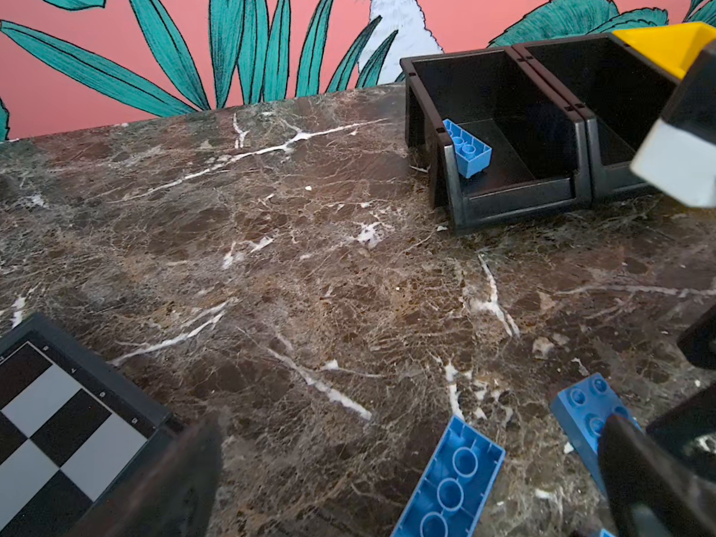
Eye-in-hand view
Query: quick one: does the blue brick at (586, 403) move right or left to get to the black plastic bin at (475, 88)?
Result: left
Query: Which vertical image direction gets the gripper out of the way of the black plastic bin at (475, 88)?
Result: down
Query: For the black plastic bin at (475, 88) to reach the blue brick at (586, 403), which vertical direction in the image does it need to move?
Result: down
